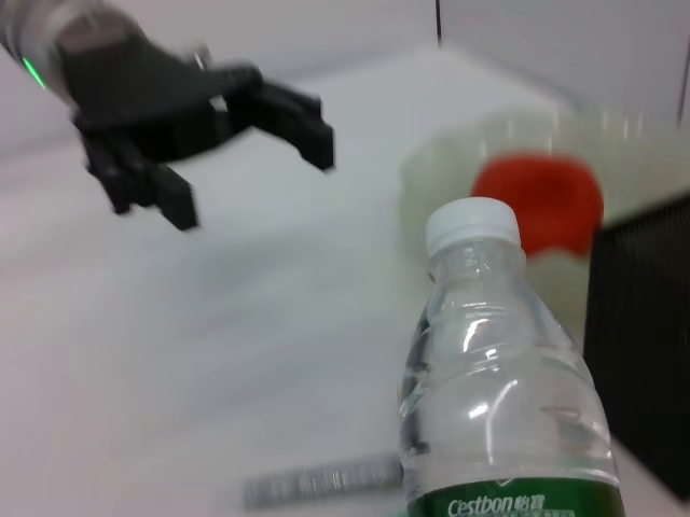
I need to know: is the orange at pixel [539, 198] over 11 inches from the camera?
yep
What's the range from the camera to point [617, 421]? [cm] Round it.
32 centimeters
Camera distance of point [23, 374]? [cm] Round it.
46 centimeters
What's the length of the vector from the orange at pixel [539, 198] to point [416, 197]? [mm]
96 millimeters
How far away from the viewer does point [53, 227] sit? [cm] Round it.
66 centimeters
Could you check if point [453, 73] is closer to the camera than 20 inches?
nope
